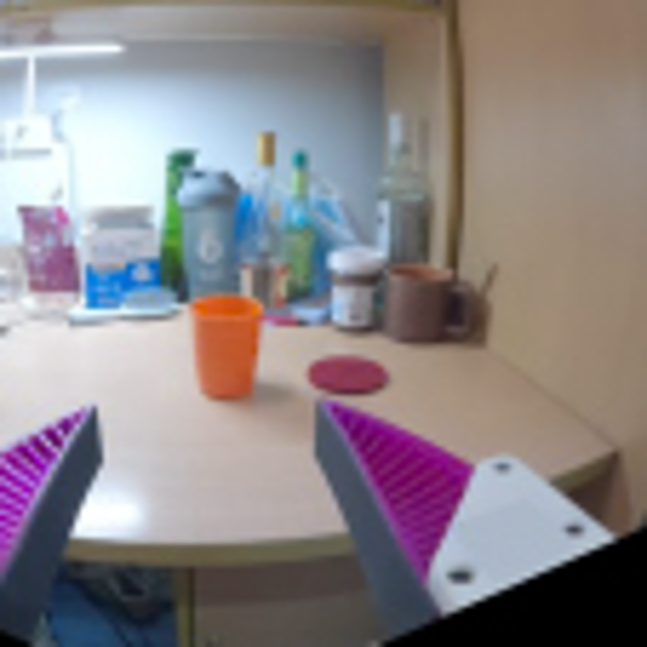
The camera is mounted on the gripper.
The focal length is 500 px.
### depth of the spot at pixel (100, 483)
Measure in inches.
14

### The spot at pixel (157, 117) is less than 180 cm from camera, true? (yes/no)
yes

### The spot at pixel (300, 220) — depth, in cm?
78

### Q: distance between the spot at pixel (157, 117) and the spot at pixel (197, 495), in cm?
80

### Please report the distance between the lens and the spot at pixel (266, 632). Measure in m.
0.61

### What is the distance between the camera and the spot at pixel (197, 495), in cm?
36

